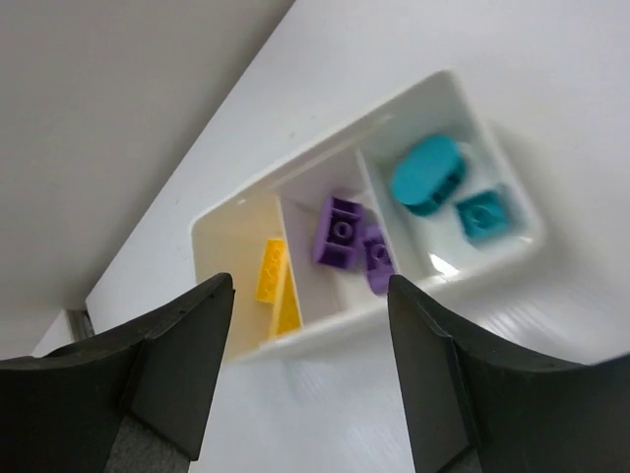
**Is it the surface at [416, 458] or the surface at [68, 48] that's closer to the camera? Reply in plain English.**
Closer: the surface at [416, 458]

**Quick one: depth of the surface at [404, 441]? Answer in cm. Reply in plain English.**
The depth is 29.8 cm.

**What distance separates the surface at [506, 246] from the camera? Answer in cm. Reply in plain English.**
About 29.1 cm.

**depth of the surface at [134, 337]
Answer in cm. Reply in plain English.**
8.5 cm, roughly.

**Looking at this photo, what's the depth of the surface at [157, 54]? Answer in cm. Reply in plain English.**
Roughly 47.7 cm.

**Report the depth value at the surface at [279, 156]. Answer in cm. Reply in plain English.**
45.5 cm or so.

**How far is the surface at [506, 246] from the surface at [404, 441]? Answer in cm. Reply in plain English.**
That's roughly 17.0 cm.

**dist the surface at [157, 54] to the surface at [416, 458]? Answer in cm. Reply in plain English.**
Straight line: 52.3 cm.

